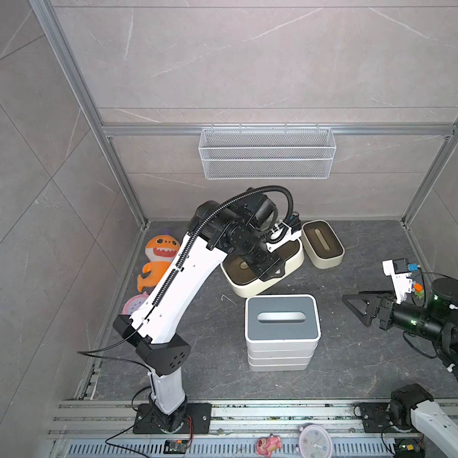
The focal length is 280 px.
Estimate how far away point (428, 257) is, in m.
1.162
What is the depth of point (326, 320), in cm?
93.6
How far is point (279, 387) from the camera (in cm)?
80.5
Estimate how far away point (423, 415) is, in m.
0.611
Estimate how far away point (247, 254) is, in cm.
54.2
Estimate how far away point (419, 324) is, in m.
0.530
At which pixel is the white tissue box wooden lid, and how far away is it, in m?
(255, 363), 0.797 m
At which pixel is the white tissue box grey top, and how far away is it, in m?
(300, 356), 0.738 m
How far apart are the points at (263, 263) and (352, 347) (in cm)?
50.1
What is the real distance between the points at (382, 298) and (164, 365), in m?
0.422
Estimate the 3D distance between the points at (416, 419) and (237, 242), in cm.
57.6
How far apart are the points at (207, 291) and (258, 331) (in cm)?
39.4
